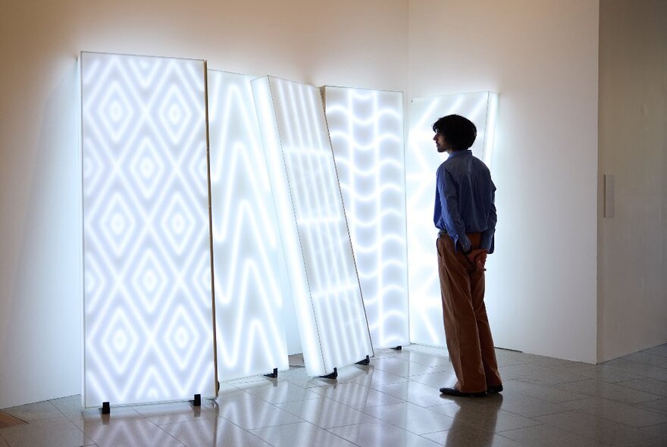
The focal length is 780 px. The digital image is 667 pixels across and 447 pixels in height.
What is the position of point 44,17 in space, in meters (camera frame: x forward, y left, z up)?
(4.38, 1.62, 1.16)

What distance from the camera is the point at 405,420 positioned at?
13.0 feet

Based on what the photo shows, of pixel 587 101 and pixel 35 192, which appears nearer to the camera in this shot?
pixel 35 192

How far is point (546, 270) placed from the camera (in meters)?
5.55

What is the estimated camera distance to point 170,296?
431 cm

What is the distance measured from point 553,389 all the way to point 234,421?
6.32ft

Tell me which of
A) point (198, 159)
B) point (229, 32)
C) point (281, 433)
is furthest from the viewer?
point (229, 32)

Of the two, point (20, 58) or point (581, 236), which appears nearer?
point (20, 58)

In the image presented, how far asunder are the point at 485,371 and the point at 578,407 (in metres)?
0.57

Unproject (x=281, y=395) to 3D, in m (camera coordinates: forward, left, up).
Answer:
(4.50, 0.30, -0.99)

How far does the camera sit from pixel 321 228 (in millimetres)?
5105

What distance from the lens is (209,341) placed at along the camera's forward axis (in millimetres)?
4363

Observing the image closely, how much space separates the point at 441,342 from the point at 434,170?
4.26 feet

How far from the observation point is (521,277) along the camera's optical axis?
5.70 m

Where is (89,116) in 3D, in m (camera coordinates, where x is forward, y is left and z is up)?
(4.21, 1.32, 0.58)

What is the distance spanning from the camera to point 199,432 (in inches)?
148

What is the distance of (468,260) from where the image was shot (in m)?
4.46

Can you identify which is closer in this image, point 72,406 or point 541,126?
point 72,406

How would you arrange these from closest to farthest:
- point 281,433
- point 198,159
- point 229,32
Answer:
point 281,433
point 198,159
point 229,32

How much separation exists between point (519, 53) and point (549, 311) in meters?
1.87

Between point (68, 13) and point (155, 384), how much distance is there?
7.10ft

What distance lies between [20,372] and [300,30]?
118 inches

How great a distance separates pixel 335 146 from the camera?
18.4ft
